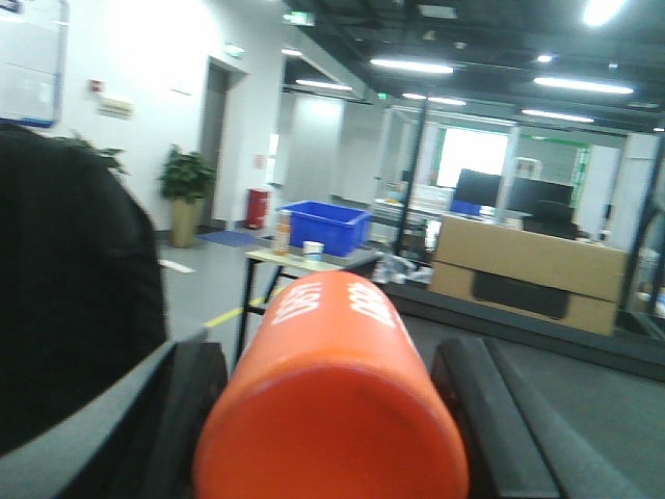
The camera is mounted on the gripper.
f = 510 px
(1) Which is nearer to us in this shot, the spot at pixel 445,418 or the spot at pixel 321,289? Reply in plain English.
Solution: The spot at pixel 445,418.
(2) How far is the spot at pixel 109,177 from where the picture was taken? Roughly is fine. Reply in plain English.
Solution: About 0.97 m.
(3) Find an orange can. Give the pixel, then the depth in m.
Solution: 333,417, 0.08 m
